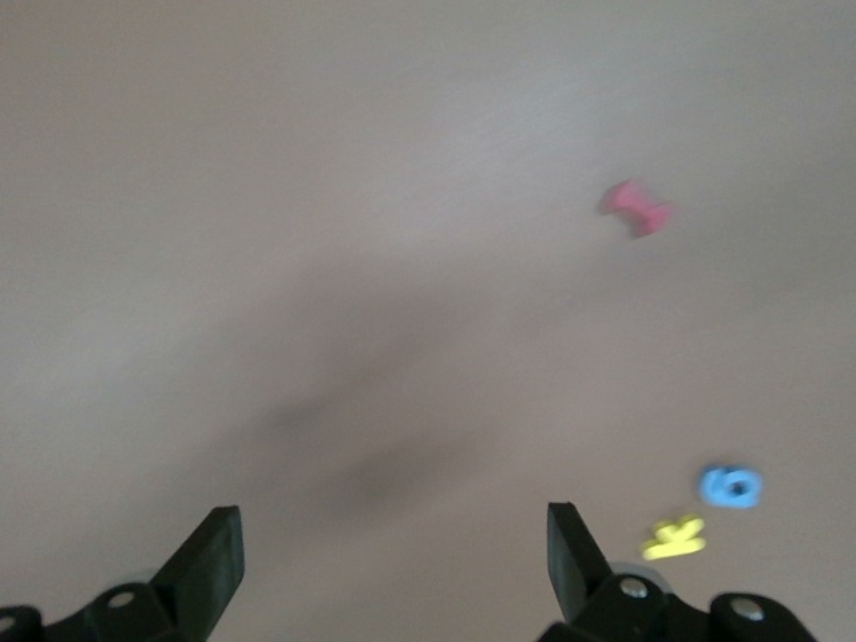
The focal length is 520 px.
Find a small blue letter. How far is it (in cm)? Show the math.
Position in the image: (732, 487)
Edges: (698, 486), (761, 486)
Apparent span = 761 - 698 = 63 px
Actual span ~ 3.6 cm
Distance from the camera = focal length * actual span / apparent span = 520 * 3.6 / 63 = 29.7 cm
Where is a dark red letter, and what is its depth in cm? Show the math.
Position in the image: (637, 207)
Edges: (613, 189), (663, 226)
Apparent span = sqrt((663 - 613)**2 + (226 - 189)**2) = 62 px
Actual span ~ 3.6 cm
Distance from the camera = focal length * actual span / apparent span = 520 * 3.6 / 62 = 30.2 cm
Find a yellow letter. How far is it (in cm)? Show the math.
Position in the image: (676, 537)
Edges: (641, 546), (702, 531)
Apparent span = sqrt((702 - 641)**2 + (546 - 531)**2) = 63 px
Actual span ~ 4.0 cm
Distance from the camera = focal length * actual span / apparent span = 520 * 4.0 / 63 = 33.0 cm
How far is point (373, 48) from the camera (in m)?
0.274
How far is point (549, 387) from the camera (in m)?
0.310
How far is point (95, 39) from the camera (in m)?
0.272
